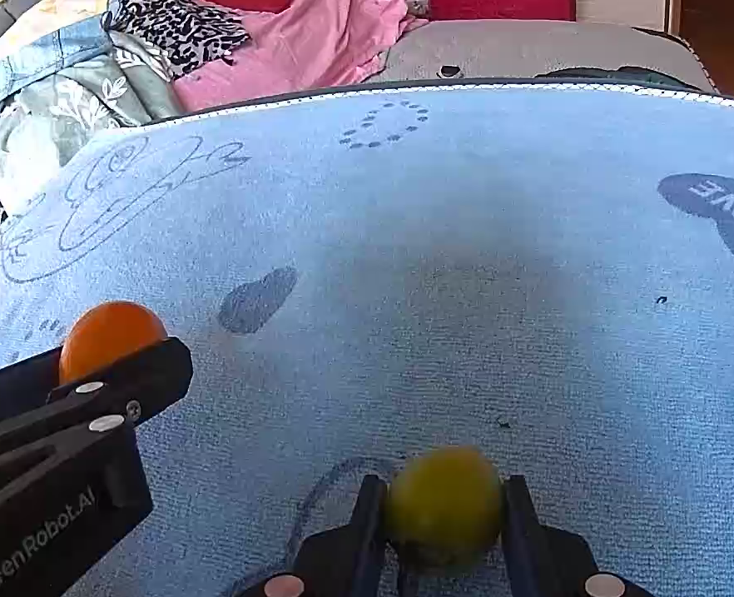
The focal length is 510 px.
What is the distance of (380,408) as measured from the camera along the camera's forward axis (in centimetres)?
15.7

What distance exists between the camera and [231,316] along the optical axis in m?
0.204

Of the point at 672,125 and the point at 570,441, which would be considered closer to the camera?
the point at 570,441

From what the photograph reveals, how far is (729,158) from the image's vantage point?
226 millimetres

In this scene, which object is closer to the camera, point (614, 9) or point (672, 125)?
point (672, 125)

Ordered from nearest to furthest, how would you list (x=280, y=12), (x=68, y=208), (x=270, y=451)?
(x=270, y=451) < (x=68, y=208) < (x=280, y=12)

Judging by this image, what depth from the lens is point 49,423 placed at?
0.280 ft

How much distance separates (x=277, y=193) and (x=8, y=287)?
192 mm

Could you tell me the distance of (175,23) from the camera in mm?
1032

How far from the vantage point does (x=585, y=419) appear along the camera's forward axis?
0.450ft

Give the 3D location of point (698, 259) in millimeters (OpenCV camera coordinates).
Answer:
(130, -19, 173)

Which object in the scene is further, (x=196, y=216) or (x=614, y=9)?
(x=614, y=9)

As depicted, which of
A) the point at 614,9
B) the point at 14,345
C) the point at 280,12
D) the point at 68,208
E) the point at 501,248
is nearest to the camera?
the point at 501,248

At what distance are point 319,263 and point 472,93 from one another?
0.662ft

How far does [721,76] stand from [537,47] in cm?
165.1

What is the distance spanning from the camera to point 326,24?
1414mm

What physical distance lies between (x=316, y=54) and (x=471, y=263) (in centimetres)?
131.5

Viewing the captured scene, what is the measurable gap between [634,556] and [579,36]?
6.170 feet

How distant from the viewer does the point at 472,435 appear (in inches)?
5.62

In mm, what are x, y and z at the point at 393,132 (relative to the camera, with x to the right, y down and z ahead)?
(14, -103, 305)

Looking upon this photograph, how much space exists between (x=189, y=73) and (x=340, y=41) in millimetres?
637

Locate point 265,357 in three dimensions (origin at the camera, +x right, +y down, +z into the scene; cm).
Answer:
(-3.7, 2.1, 18.3)

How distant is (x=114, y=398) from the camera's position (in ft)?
0.345
